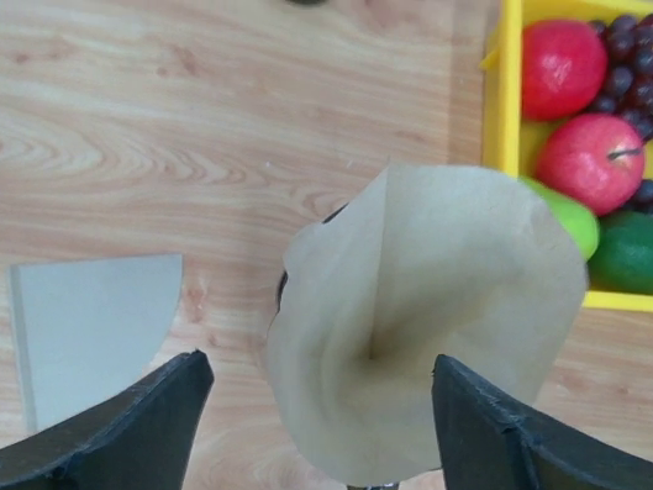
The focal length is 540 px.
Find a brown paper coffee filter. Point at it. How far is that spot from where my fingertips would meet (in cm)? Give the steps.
Where the fingertips would meet: at (314, 363), depth ≈ 14.9 cm
Brown paper coffee filter: at (442, 270), depth ≈ 19.5 cm
Forward = object depth - fingertip depth = 19.5 - 14.9 = 4.6 cm
Right of the fingertips ≈ 4.6 cm
Down from the fingertips ≈ -2.8 cm
Straight-line distance = √(forward² + right² + down²) = √(4.6² + 4.6² + (-2.8)²) = 7.1 cm
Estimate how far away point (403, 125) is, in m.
0.43
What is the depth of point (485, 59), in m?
0.44
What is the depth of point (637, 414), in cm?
45.9
